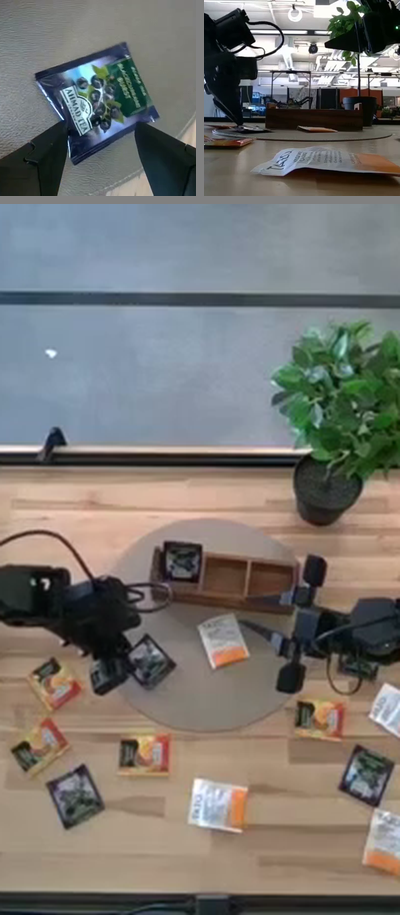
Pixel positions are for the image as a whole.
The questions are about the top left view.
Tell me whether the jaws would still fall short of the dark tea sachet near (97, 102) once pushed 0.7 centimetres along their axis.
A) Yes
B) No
A)
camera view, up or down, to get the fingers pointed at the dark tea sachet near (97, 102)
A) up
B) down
A)
